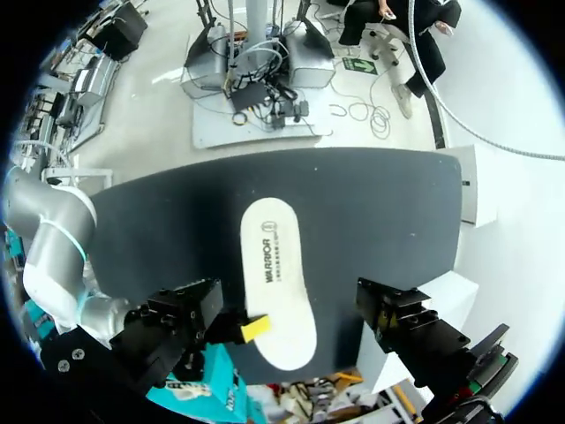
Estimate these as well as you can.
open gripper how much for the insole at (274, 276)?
It's about 6.8cm across.
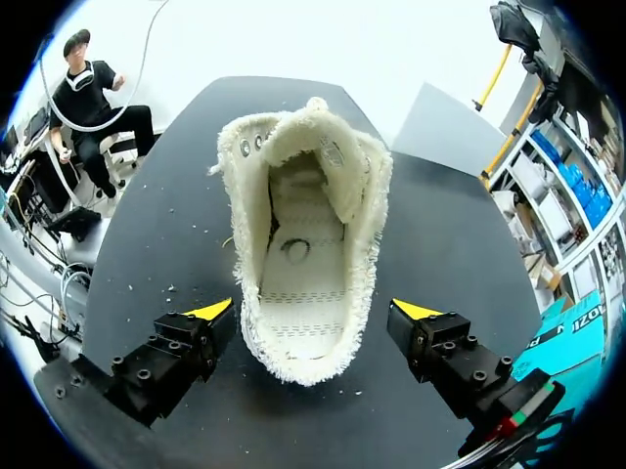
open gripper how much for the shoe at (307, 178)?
It's about 7.8cm across.
